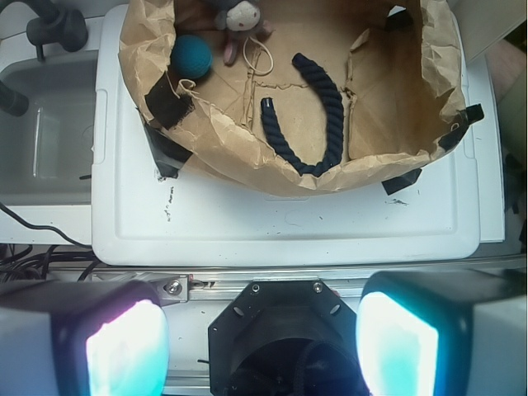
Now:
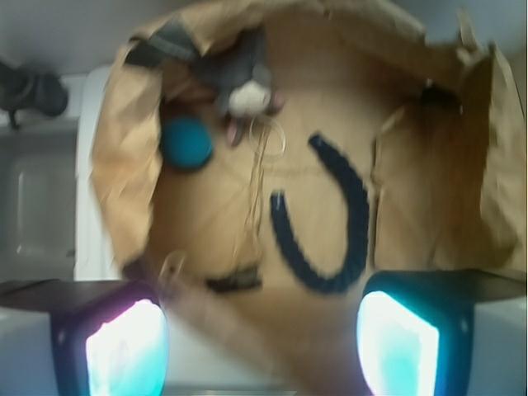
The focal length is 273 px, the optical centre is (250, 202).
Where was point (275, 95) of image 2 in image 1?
[264, 21]
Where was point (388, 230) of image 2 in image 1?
[359, 131]
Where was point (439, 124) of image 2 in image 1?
[400, 46]
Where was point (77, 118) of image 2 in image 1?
[96, 50]
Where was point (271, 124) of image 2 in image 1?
[261, 48]
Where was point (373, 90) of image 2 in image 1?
[345, 21]
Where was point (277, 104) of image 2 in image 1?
[266, 30]
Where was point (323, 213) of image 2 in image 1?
[305, 118]
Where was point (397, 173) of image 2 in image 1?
[366, 86]
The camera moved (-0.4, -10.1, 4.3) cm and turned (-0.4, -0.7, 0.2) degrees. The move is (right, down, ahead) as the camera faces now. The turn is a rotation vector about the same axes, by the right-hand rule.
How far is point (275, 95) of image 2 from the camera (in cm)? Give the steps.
Match in image 1: (264, 21)
Lens distortion: too large to triangulate
Estimated depth ≈ 23.5 cm
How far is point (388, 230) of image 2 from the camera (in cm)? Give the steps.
Match in image 1: (359, 131)
Lens distortion: small
Without the rotation = (359, 131) rotated by (0.4, 0.7, -0.2) degrees = (363, 128)
Disparity in y = 128 - 230 = -102 px
Pixels from centre = 128 - 202 = -74 px
Depth = (focal length × move down - pixels from centre × move ahead) / disparity = (273 × (-10.1) - (-74) × 4.3) / (-102) = (-2757.3 - (-318.2)) / (-102) = -2439.1 / (-102) = 23.9 cm
